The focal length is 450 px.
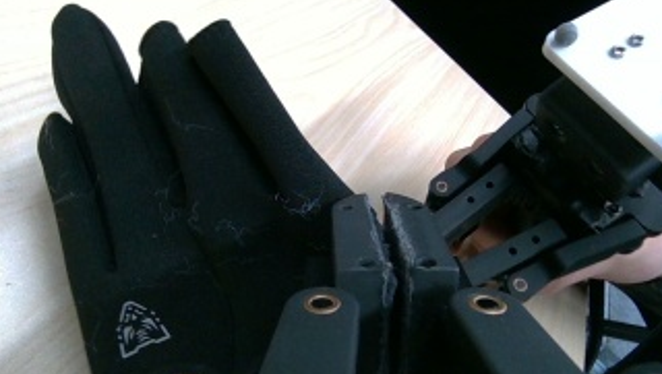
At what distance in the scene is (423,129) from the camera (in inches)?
13.25

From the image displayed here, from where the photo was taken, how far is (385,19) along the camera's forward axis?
0.41m

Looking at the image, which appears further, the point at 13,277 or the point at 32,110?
the point at 32,110

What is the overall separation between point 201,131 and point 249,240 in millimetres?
48

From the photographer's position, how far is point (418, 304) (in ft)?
0.26

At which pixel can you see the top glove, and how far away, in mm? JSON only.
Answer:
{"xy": [168, 213], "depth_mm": 167}

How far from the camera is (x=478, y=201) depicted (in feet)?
0.60

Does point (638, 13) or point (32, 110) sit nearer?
point (638, 13)

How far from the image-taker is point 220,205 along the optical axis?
0.17 meters

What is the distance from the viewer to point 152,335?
12.8cm

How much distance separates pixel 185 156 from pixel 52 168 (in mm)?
45

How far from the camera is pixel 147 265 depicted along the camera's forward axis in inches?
5.83

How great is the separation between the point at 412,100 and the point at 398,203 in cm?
25.7

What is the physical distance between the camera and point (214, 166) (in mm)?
170

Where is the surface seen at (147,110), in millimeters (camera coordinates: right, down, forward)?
(-76, -32, 189)

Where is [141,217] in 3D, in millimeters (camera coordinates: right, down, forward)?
(-68, 11, 161)

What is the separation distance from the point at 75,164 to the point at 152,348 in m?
0.08

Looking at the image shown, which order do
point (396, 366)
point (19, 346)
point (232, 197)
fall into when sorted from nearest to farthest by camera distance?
point (396, 366) < point (19, 346) < point (232, 197)
